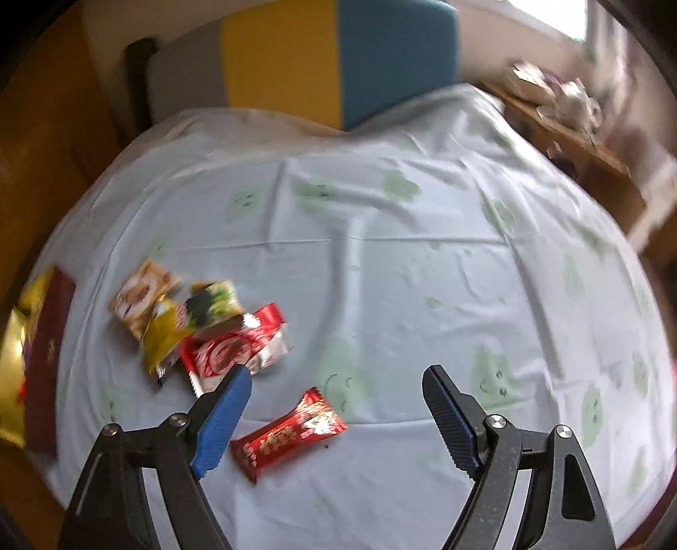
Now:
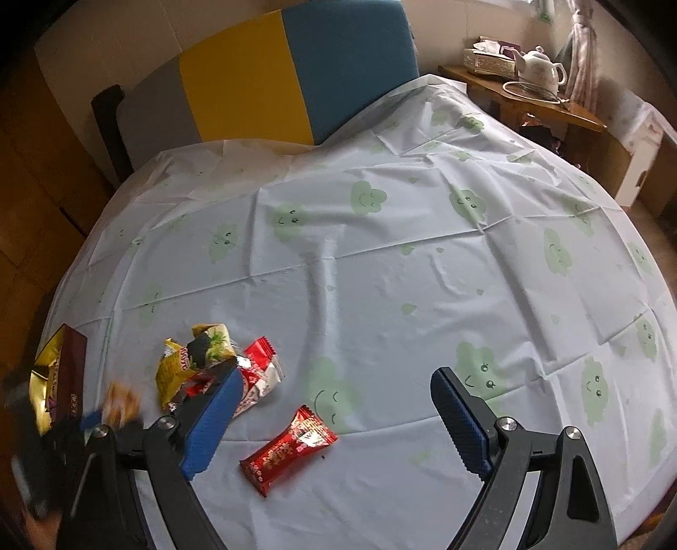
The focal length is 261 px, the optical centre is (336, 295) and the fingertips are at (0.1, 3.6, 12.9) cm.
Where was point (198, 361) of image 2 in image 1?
[197, 317]
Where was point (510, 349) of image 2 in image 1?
[524, 361]
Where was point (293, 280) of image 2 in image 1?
[316, 254]
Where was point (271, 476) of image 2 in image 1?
[267, 462]
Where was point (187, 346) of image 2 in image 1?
[185, 303]
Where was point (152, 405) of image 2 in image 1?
[136, 365]
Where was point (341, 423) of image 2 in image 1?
[351, 412]
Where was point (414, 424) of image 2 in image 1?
[426, 423]
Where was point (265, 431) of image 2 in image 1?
[265, 409]
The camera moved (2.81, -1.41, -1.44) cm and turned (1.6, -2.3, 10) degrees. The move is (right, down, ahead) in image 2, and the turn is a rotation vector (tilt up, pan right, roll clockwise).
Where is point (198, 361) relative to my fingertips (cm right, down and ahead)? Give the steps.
In image 1: (197, 317)
Lens distortion: too large to triangulate
Estimated depth ≈ 19.4 cm
Right of the camera ≈ -11.7 cm
Down from the camera ≈ 5.6 cm
From the fingertips = (right, down, depth) - fingertips = (-11.7, 5.6, 19.4) - (0.1, 3.6, 12.9) = (-11.8, 2.0, 6.5) cm
Would the fingertips close on that exact spot? no
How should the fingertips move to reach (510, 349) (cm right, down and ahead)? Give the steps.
In image 1: (524, 361)
Lens distortion: too large to triangulate
Estimated depth ≈ 18.4 cm
Right of the camera ≈ 14.9 cm
Down from the camera ≈ 4.6 cm
From the fingertips = (right, down, depth) - fingertips = (14.9, 4.6, 18.4) - (0.1, 3.6, 12.9) = (14.8, 1.0, 5.5) cm
Would the fingertips close on that exact spot? no
